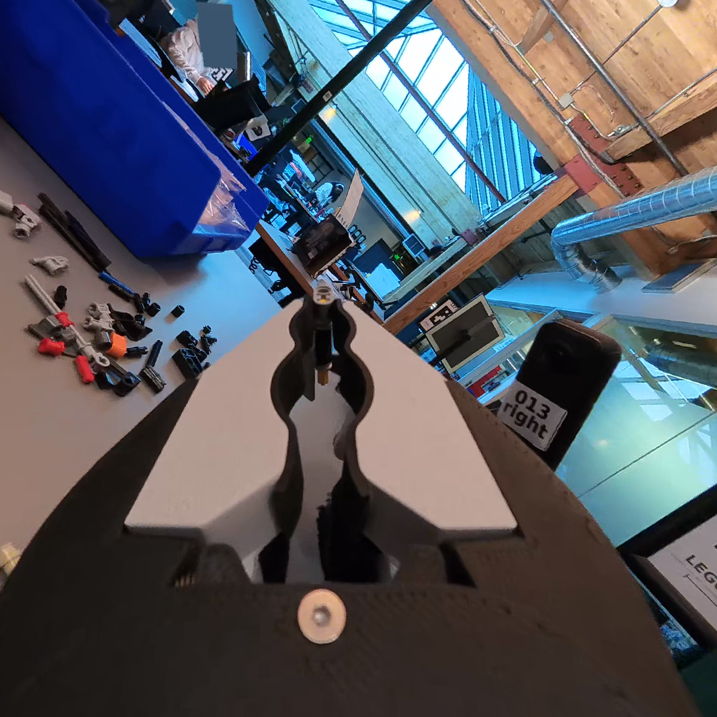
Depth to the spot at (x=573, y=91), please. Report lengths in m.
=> 3.64 m
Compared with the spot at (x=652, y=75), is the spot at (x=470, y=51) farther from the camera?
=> yep
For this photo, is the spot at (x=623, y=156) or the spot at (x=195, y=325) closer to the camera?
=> the spot at (x=195, y=325)
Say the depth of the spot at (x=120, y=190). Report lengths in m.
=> 0.29 m
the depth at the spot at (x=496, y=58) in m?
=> 3.71 m
